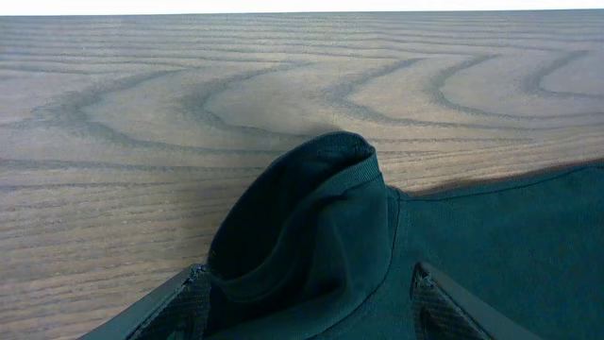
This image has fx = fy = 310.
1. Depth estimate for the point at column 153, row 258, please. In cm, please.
Its depth is about 18.4 centimeters.
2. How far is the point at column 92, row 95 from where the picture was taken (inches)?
Depth: 8.8 inches.
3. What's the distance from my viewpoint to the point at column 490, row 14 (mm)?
The depth is 334 millimeters.
